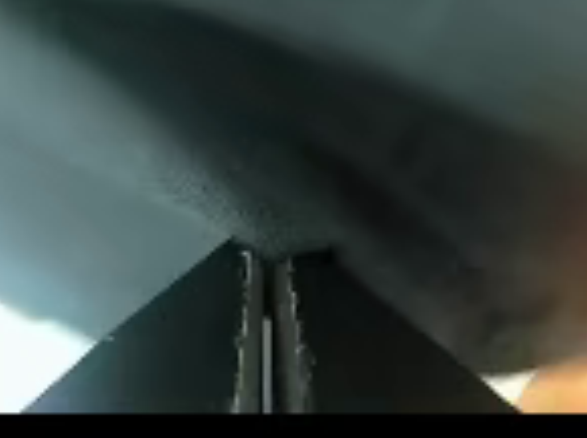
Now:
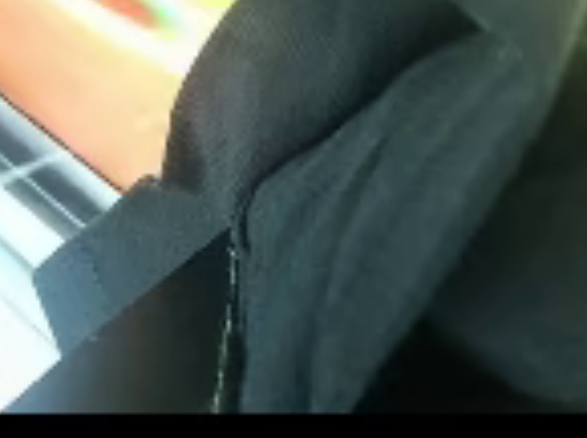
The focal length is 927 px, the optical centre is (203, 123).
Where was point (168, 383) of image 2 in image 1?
on the gripper
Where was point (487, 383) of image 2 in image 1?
on the gripper
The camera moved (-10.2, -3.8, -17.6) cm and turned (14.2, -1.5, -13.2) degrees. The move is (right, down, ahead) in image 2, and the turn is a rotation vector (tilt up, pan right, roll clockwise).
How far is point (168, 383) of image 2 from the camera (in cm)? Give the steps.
Match in image 1: it moves with the camera, so can't triangulate
Estimated depth ≈ 10.3 cm
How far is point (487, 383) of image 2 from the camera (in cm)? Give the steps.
Match in image 1: it moves with the camera, so can't triangulate
Estimated depth ≈ 10.2 cm
